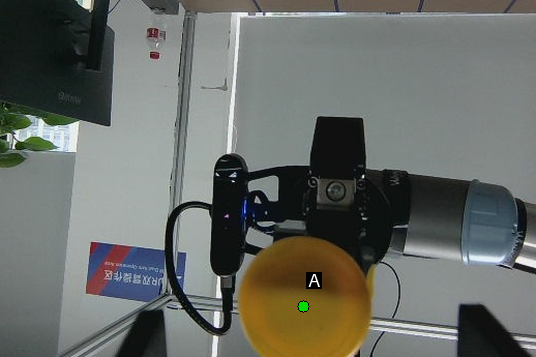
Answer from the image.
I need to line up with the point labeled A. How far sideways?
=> Just about 0.002 meters left.
